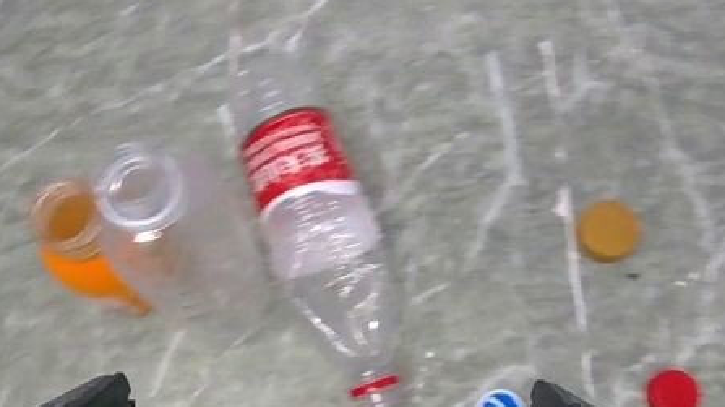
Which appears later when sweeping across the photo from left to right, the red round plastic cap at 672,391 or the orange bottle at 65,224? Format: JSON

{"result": "the red round plastic cap"}

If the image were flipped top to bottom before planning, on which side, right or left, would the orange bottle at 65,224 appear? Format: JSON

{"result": "left"}

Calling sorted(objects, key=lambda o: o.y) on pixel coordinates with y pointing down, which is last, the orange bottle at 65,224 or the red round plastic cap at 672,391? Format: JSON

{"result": "the red round plastic cap"}

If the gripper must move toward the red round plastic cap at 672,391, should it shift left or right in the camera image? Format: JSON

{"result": "right"}

